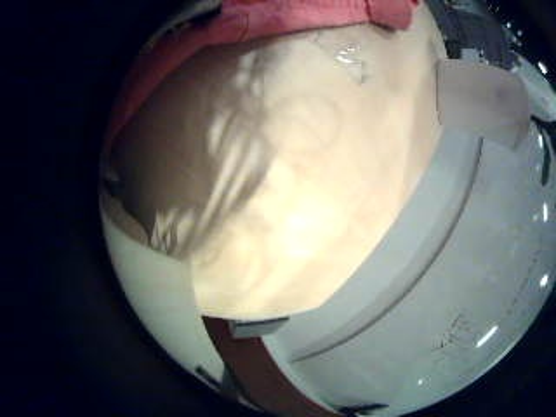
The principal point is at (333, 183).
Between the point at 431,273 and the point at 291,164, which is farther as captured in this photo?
the point at 431,273

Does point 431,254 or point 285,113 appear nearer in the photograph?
point 285,113

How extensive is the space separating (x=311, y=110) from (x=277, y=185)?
57 mm

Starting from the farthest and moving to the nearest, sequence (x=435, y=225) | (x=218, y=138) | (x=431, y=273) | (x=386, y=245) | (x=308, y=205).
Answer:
(x=386, y=245)
(x=435, y=225)
(x=431, y=273)
(x=308, y=205)
(x=218, y=138)

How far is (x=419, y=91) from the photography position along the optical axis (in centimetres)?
14.7

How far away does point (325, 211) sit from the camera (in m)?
0.127

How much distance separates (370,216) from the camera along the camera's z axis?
0.187 meters

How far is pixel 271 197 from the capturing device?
3.50 inches

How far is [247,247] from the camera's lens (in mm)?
90

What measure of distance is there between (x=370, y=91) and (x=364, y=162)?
0.229 ft

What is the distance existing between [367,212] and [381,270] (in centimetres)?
64.2

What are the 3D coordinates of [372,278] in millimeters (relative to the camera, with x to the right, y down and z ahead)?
(218, 529, 603)

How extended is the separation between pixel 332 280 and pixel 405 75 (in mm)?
347

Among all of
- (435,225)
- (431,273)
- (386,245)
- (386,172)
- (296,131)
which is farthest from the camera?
(386,245)

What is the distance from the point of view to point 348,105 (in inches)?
3.74

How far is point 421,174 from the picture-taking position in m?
0.266

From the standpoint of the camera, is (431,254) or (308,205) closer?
(308,205)

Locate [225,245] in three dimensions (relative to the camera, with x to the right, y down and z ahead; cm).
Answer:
(-8.6, 5.0, 7.7)

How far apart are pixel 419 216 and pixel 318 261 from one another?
0.670 meters

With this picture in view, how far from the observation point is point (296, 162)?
90mm

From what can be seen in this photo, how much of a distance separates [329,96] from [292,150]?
47 millimetres

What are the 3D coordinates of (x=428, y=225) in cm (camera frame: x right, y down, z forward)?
(49.6, 21.7, 56.7)

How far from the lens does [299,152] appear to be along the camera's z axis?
8.9 cm
